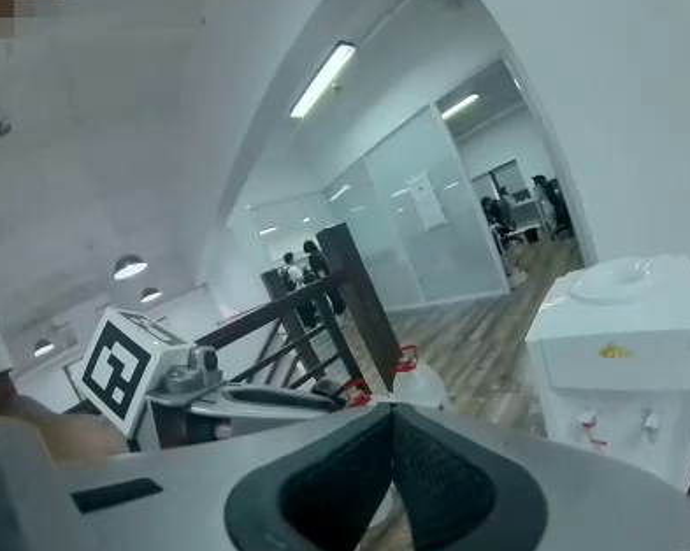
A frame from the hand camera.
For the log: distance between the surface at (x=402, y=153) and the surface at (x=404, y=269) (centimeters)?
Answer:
Roughly 160.9 centimeters in a straight line.
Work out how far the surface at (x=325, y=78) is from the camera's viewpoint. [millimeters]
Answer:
Its depth is about 2397 millimeters.
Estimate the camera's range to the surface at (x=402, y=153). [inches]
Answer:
Roughly 121.8 inches.
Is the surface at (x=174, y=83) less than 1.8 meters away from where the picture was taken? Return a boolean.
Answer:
False
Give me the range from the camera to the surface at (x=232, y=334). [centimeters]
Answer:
Depth: 114.0 centimeters.
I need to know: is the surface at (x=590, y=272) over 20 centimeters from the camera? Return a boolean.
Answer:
True
